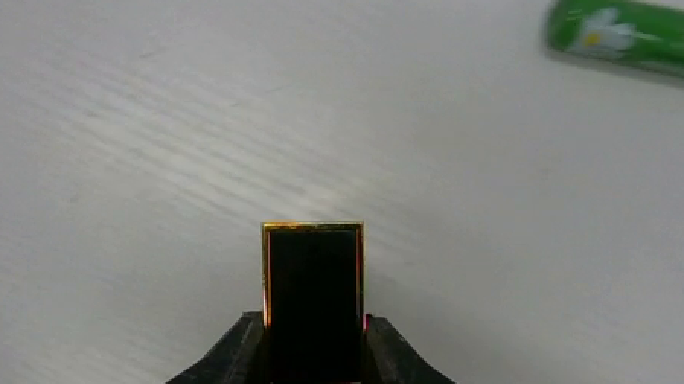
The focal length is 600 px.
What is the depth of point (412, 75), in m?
0.198
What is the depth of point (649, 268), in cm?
20.2
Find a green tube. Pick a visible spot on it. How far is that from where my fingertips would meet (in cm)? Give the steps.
Where the fingertips would meet: at (314, 328), depth ≈ 14.9 cm
Green tube: at (591, 25), depth ≈ 18.5 cm
Ahead = object depth − fingertip depth = 18.5 − 14.9 = 3.6 cm
Right of the fingertips ≈ 8.6 cm
Down from the fingertips ≈ -8.9 cm
Straight-line distance = √(ahead² + right² + down²) = √(3.6² + 8.6² + (-8.9)²) = 12.9 cm
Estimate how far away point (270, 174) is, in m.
0.194
